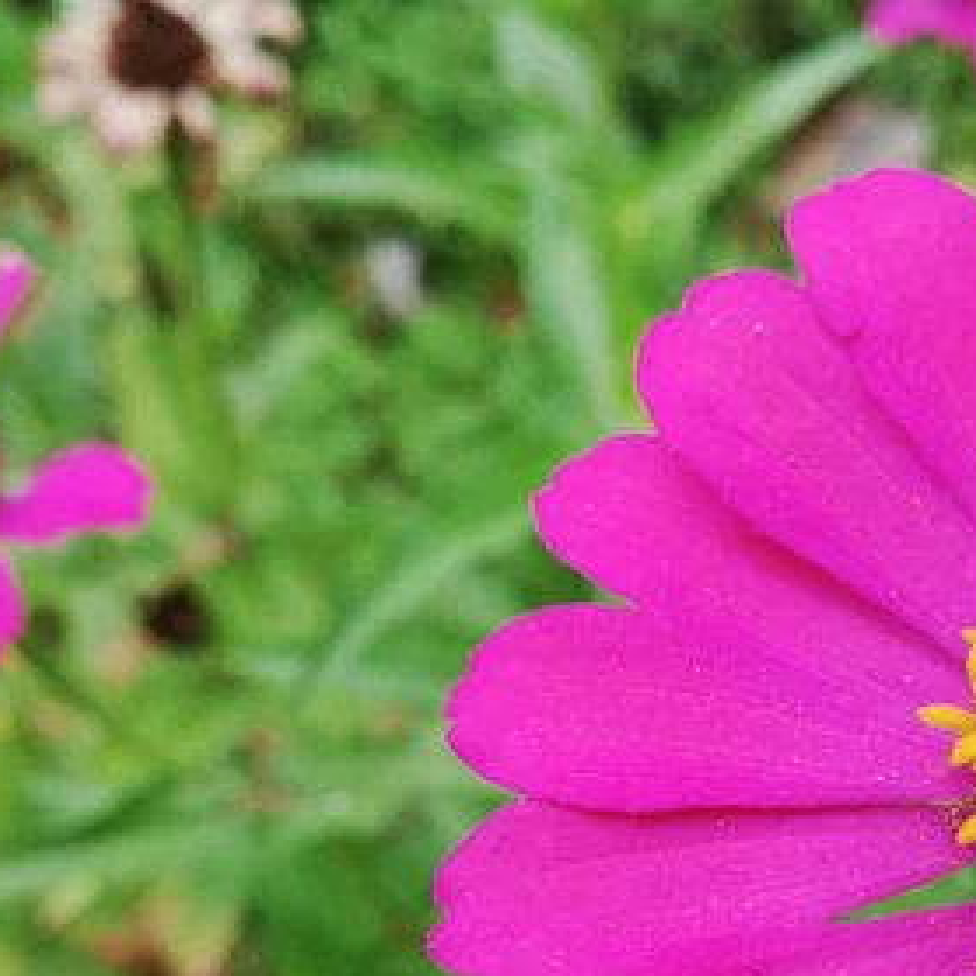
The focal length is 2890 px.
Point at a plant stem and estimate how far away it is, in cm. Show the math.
Location: (197, 327)
Endpoints: (173, 145), (232, 512)
Size in the image = sqrt((232 - 173)^2 + (512 - 145)^2) = 372 px
Actual size: about 4.1 cm
Depth = focal length * actual size / size in the image = 2890 * 4.1 / 372 = 31.9 cm
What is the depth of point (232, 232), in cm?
39.1
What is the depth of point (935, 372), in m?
0.186
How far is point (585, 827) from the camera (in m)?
0.178
